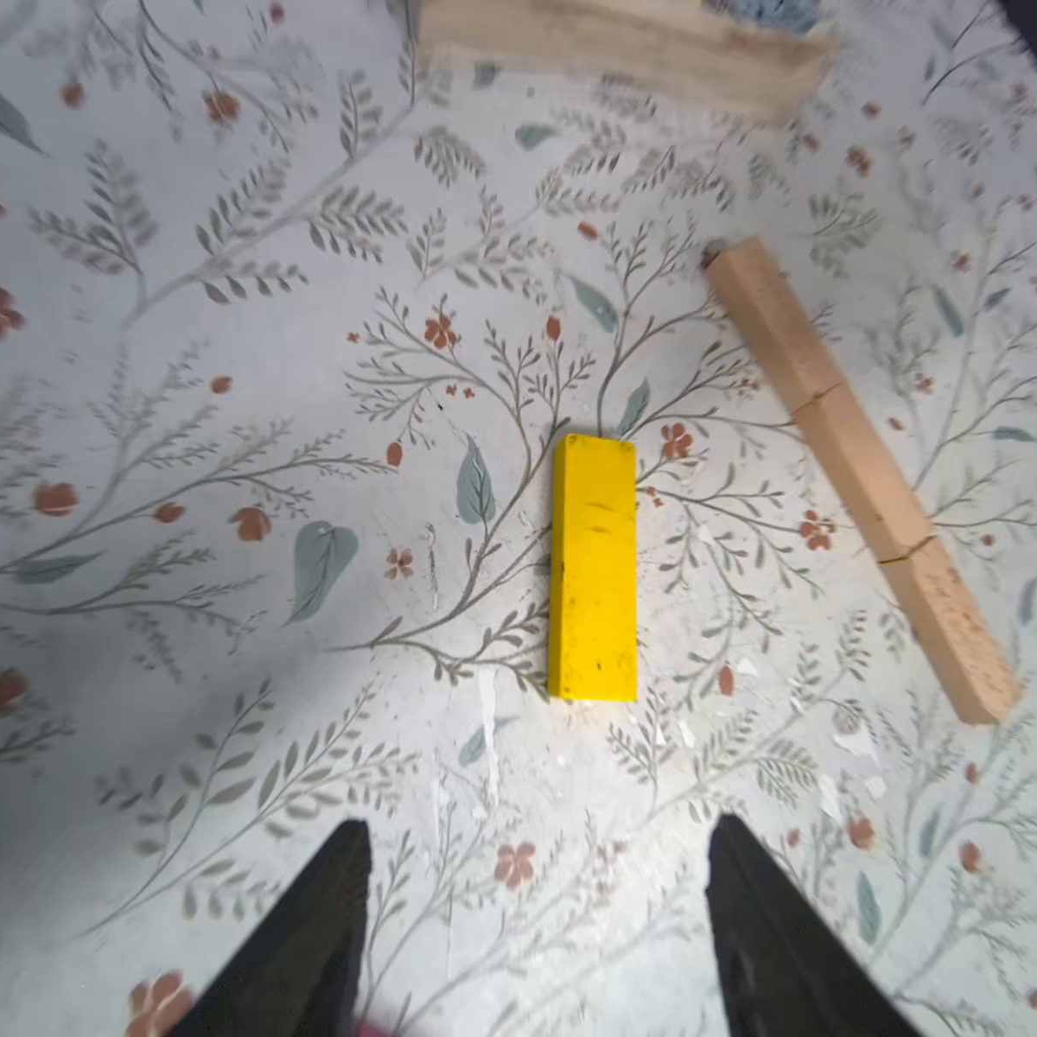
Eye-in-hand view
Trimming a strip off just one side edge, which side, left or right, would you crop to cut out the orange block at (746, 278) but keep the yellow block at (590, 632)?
Right.
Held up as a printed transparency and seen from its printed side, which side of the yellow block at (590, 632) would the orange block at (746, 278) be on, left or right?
Right.
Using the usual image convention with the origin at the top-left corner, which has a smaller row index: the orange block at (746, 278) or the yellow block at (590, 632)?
The orange block.
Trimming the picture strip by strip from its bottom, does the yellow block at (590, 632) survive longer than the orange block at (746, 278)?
No.
